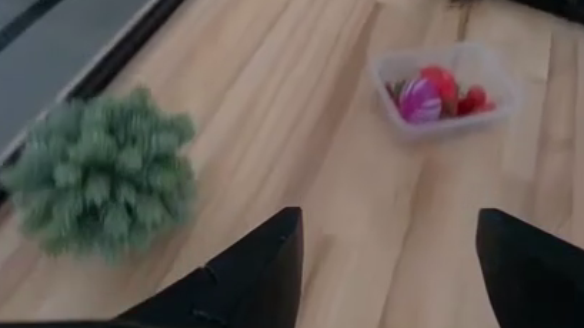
Question: Looking at this photo, what's the depth of point x=309, y=301? Use centimeters. Round it.
Answer: 45

Question: Point x=230, y=298 or point x=370, y=17, farther from camera?
Answer: point x=370, y=17

Question: Which is farther from the spot the photo was taken from, point x=160, y=281 or point x=503, y=83?
Answer: point x=503, y=83

Question: distance from camera to point x=361, y=144? Use centimeters. Round it.
Answer: 55

Question: Range to point x=457, y=317? Use centimeters. Round it.
Answer: 45

Question: What's the as-the-crow-flies distance from point x=309, y=301 to point x=361, y=144? Use centimeters. Round it.
Answer: 20

